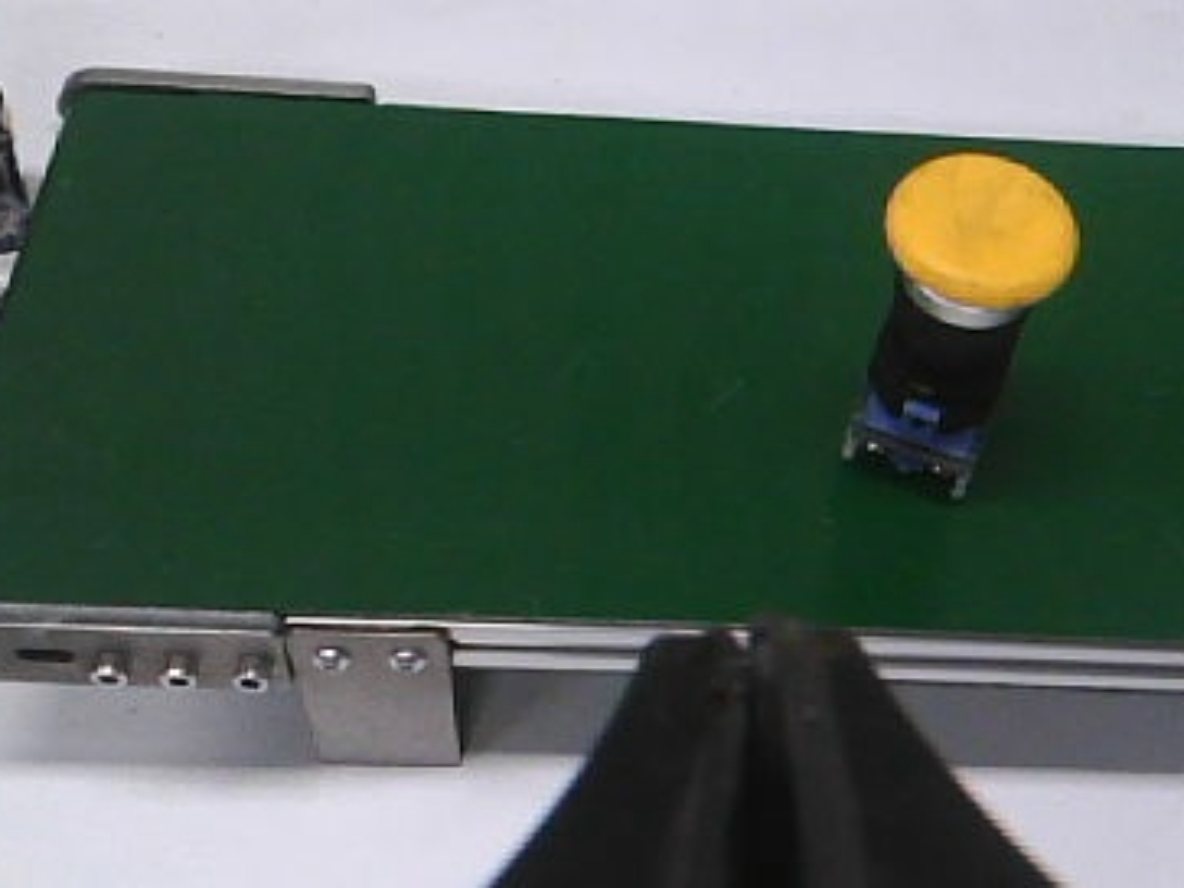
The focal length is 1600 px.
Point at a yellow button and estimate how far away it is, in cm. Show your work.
Position in the image: (980, 230)
Edges: (887, 206), (1077, 254)
Apparent size = √((1077 - 887)² + (254 - 206)²) = 196 px
Physical size ≈ 3.7 cm
Depth = focal length · physical size / apparent size = 1600 · 3.7 / 196 = 30.2 cm
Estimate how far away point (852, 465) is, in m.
0.365
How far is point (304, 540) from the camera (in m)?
0.341
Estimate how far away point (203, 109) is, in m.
0.411
